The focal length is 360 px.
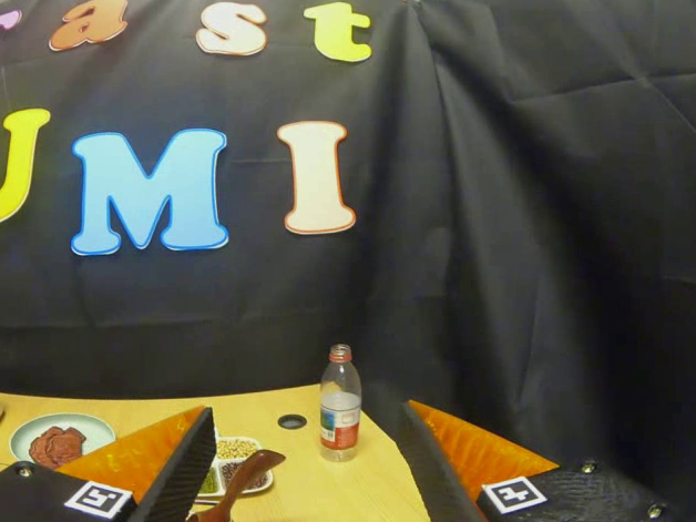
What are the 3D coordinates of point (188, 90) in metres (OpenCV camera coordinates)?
(-0.366, -0.468, 0.696)

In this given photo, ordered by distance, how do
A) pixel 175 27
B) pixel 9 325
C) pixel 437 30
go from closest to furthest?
1. pixel 9 325
2. pixel 175 27
3. pixel 437 30

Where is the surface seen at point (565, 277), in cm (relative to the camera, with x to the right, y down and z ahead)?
(41.8, 3.6, 58.6)

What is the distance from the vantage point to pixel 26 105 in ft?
1.665

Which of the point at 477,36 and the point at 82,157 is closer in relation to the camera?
the point at 82,157

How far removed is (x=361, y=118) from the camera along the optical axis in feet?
2.855

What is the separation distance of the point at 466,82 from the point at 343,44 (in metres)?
0.368

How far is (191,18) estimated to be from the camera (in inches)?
26.64

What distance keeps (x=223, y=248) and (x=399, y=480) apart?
61.9cm

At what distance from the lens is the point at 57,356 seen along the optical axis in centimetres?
59.2

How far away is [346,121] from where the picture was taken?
853 millimetres

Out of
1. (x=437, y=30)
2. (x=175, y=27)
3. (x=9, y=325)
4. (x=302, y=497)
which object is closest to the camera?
(x=302, y=497)

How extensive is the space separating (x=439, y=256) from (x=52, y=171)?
3.098ft

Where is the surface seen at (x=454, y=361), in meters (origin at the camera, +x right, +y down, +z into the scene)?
(0.259, 0.268, 0.788)

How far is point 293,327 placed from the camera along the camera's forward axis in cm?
80.4

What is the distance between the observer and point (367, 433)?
568 millimetres

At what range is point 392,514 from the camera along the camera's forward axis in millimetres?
357

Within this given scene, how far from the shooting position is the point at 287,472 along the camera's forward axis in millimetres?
450

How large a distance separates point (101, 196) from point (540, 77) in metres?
1.012

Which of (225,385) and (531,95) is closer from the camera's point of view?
(531,95)

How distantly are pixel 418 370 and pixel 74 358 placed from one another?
32.58 inches

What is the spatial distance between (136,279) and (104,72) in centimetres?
59.7

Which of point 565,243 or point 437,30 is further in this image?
point 437,30
